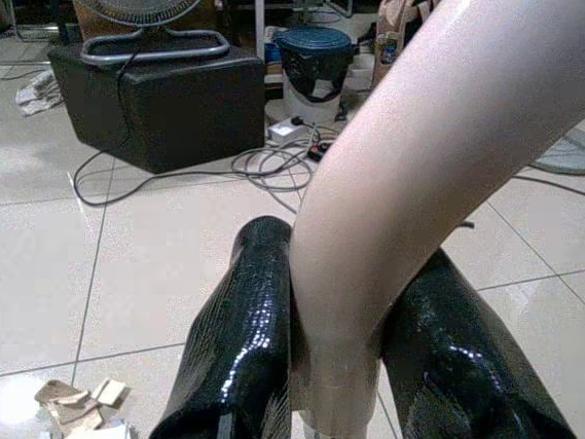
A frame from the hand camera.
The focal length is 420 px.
Depth-wise, of the spot at pixel (80,119) and the spot at pixel (338,339), the nearer is the spot at pixel (338,339).
Along the camera's viewing axis, the spot at pixel (402,307) is 6.4 cm out.
The camera sees the spot at pixel (107,262) at a depth of 95.7 cm.
Measured from the camera, the spot at pixel (135,121) is 112.2 cm away.
From where the picture was taken, the spot at pixel (60,405) is about 70.4 cm away.
Looking through the camera, the spot at pixel (387,268) is about 6.2 cm away.
A string stretched from the spot at pixel (80,119) to the spot at pixel (107,262) would measure 55.1 cm.
Measured in 3D, the distance from the spot at pixel (338,339) to the spot at pixel (60,405) is 79.9 cm.
